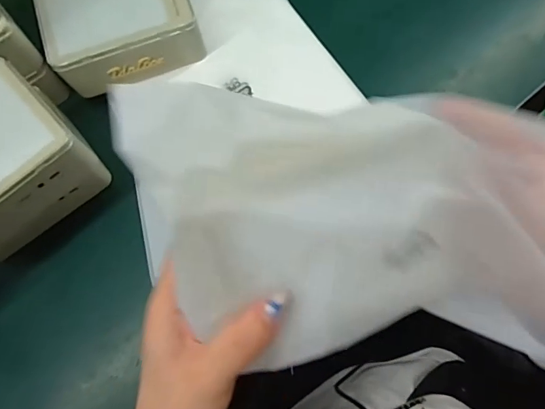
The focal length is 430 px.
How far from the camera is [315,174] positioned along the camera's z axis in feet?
0.664

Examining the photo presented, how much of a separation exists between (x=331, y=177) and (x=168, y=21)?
0.275 meters

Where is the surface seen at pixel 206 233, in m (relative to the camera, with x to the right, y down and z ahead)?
(-0.029, 0.013, 0.195)

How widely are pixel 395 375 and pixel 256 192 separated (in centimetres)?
34.9

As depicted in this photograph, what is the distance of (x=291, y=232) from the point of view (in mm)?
202

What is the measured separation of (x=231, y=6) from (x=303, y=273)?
1.189 feet

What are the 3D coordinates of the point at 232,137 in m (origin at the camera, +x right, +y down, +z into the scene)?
(-0.017, -0.029, 0.185)

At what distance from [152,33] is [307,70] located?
0.151 meters

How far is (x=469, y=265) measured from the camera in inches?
9.25

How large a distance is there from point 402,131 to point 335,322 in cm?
10.5

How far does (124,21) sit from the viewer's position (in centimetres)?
39.8

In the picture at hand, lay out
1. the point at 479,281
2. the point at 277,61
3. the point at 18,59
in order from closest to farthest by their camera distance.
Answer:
1. the point at 479,281
2. the point at 18,59
3. the point at 277,61

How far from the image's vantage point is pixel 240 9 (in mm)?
467

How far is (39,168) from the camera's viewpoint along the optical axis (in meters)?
0.330

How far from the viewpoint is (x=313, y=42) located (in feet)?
1.462

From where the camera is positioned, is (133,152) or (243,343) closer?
(133,152)

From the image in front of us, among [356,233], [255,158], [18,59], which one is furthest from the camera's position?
[18,59]

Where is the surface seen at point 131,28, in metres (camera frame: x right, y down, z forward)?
(-0.128, -0.161, 0.400)

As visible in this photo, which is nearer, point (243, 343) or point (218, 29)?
point (243, 343)

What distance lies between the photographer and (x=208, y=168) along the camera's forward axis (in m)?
0.186

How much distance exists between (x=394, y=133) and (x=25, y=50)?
13.73 inches

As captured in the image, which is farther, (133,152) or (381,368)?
(381,368)

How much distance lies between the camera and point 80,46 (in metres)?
0.399
